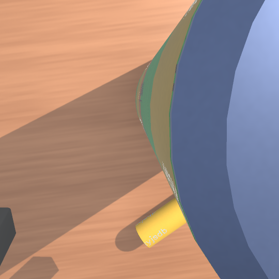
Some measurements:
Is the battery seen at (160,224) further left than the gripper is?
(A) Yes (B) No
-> (B) No
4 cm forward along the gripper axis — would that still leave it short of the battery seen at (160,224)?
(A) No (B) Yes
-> (B) Yes
